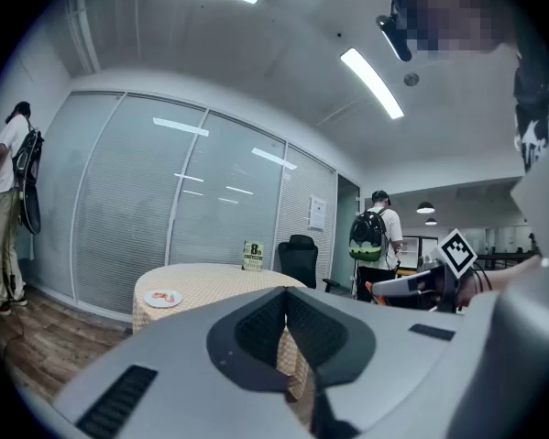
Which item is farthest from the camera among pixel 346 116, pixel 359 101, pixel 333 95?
pixel 346 116

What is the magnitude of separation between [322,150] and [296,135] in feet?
1.798

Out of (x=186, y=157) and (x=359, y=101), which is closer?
(x=186, y=157)

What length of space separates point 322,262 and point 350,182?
5.600ft

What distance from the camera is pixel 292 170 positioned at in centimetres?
180.6

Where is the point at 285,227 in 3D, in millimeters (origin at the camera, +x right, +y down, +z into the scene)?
(135, 102, 1697)

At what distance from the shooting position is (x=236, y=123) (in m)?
1.449

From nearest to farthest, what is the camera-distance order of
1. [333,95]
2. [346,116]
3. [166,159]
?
[166,159]
[333,95]
[346,116]

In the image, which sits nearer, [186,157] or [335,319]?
[335,319]

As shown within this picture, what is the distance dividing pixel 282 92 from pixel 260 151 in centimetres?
122.7

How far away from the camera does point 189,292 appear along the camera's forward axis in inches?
21.30

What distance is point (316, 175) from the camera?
203.6 cm

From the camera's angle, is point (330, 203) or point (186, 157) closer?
point (186, 157)

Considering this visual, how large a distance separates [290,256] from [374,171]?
270.5 cm

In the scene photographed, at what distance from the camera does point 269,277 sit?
0.999 meters

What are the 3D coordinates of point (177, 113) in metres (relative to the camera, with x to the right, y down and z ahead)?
(-1.065, -1.154, 1.113)

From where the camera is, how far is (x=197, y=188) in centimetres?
123.9

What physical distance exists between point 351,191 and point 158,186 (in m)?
3.251

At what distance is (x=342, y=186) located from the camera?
8.686 ft

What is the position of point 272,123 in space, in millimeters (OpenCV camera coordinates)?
(-34, -1344, 1705)

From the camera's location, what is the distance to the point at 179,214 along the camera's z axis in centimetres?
114.8

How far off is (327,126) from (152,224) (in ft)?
9.859

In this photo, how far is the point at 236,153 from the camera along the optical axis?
4.737 feet
